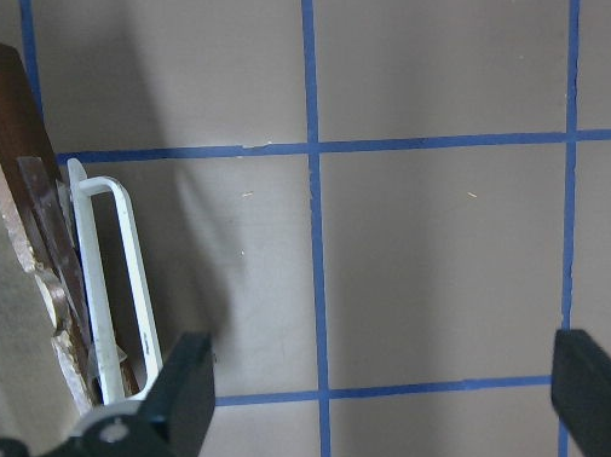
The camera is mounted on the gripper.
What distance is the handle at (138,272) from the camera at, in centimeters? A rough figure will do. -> 45 centimeters
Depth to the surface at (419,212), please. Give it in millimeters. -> 512 millimeters
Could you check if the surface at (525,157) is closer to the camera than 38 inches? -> Yes
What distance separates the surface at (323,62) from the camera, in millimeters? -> 487 millimeters
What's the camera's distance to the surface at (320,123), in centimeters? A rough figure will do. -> 50 centimeters
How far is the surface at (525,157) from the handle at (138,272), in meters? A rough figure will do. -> 0.35 meters
